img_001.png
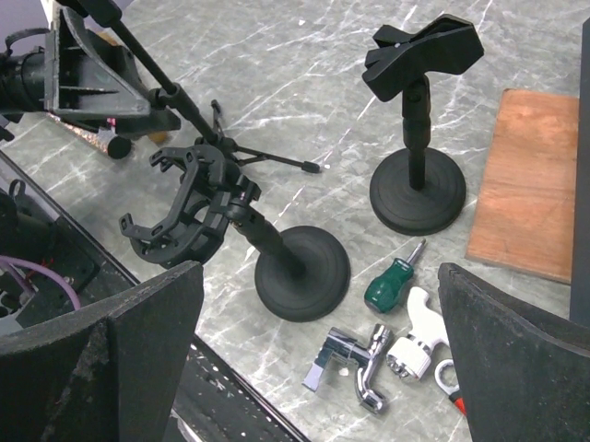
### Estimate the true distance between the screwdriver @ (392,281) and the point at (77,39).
about 37.2 centimeters

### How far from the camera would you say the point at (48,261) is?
about 55.3 centimeters

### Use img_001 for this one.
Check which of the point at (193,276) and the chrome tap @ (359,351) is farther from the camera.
the chrome tap @ (359,351)

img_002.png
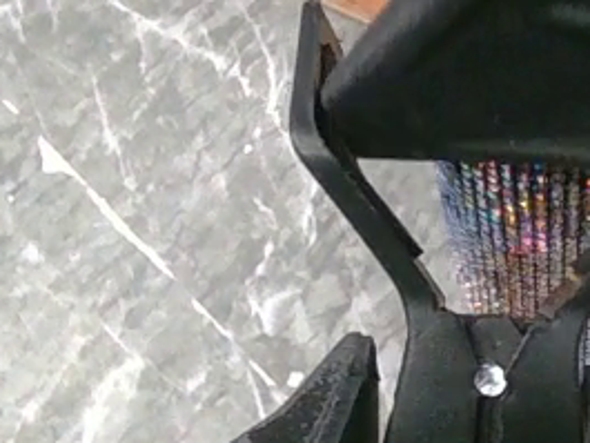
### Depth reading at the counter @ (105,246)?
about 47.9 centimeters

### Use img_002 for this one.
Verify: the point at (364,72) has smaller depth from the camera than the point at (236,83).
yep

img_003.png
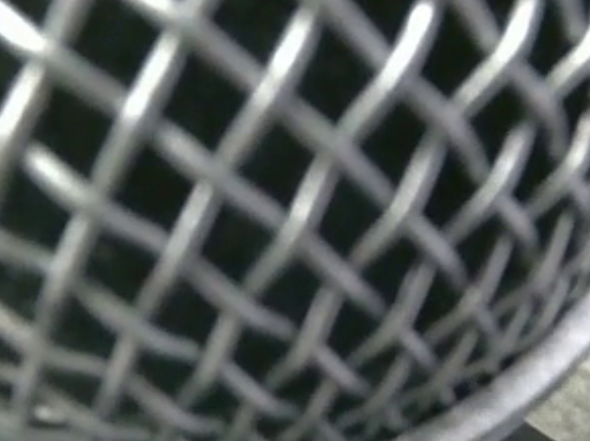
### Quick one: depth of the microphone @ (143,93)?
about 4.5 centimeters

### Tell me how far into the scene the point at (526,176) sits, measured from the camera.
about 5.4 centimeters

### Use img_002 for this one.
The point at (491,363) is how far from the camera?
about 12.8 centimeters

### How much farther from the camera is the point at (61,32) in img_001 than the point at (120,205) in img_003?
32.7 centimeters

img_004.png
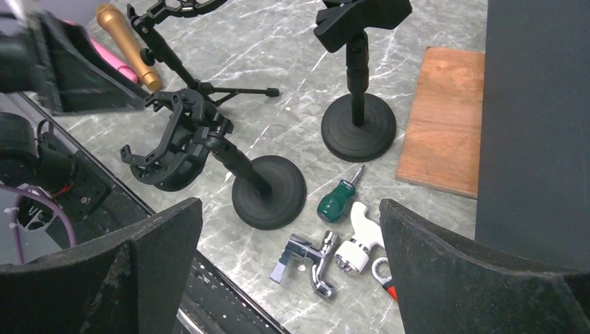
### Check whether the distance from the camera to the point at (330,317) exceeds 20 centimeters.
yep

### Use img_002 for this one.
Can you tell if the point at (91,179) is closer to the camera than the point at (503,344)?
nope

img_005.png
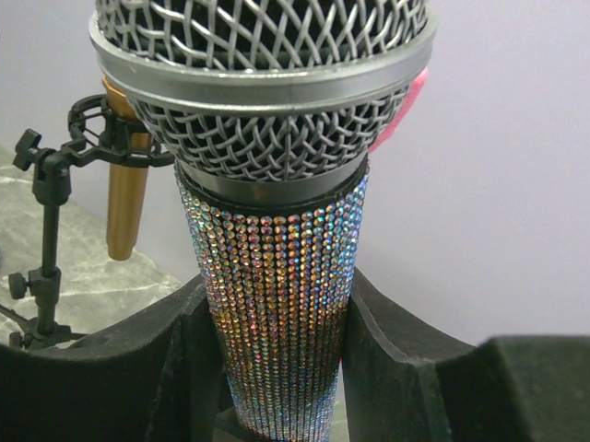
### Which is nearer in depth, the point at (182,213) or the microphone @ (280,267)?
the microphone @ (280,267)

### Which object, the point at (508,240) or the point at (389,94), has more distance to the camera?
the point at (508,240)

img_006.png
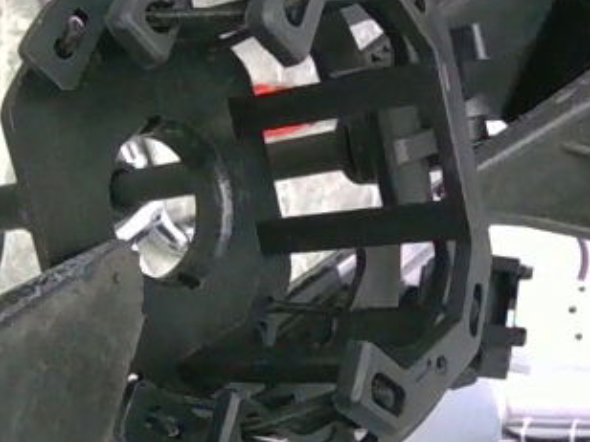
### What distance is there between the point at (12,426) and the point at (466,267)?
about 8.8 centimeters

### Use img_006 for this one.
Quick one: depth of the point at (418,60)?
about 15.8 centimeters

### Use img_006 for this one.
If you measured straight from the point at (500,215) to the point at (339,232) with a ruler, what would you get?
about 4.2 centimeters

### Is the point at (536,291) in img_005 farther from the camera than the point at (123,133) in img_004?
nope

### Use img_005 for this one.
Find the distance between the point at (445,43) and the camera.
about 33.2 centimeters

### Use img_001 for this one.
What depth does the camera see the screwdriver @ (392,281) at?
about 40.3 centimeters

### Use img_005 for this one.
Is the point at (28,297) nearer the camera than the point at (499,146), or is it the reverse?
the point at (499,146)

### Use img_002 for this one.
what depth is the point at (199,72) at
about 51.8 centimeters

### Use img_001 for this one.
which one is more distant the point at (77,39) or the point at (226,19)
the point at (226,19)

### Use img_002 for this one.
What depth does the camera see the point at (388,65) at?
about 10.3 centimeters

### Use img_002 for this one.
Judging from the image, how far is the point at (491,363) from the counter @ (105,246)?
about 36.8 centimeters

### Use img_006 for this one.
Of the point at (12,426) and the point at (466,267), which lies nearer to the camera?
the point at (12,426)

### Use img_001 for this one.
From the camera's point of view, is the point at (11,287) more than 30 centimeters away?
yep

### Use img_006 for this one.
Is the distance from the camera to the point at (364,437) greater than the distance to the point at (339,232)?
nope

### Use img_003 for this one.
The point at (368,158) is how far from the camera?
about 4.9 centimeters

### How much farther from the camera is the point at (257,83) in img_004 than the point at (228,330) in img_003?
46.4 centimeters

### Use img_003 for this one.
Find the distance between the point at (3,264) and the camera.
about 4.8 centimeters

